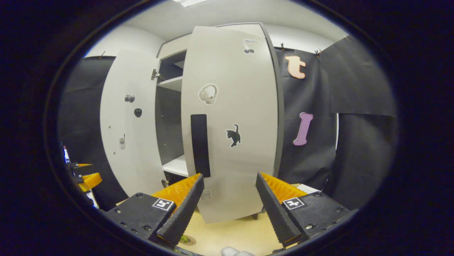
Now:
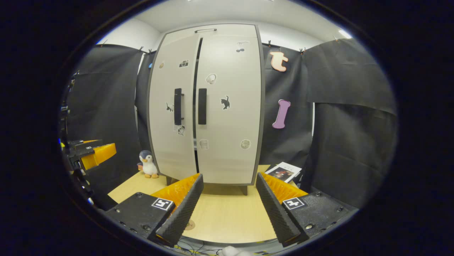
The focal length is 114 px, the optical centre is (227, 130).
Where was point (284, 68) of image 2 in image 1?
[303, 74]
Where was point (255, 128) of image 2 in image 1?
[271, 160]
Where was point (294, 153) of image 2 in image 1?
[315, 170]
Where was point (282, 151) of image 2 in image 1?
[303, 169]
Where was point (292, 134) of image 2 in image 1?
[314, 150]
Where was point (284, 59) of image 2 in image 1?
[302, 64]
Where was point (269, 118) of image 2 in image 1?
[289, 134]
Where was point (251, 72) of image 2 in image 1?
[264, 85]
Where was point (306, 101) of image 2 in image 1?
[330, 112]
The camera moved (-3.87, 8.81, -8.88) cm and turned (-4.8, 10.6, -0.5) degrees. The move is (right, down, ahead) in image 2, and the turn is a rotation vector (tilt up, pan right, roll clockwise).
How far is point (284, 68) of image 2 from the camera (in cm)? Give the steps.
In image 1: (303, 74)
Lens distortion: too large to triangulate
Depth by eye: about 82.6 cm
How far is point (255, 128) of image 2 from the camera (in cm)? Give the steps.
In image 1: (271, 160)
Lens distortion: too large to triangulate
Depth by eye: about 43.7 cm
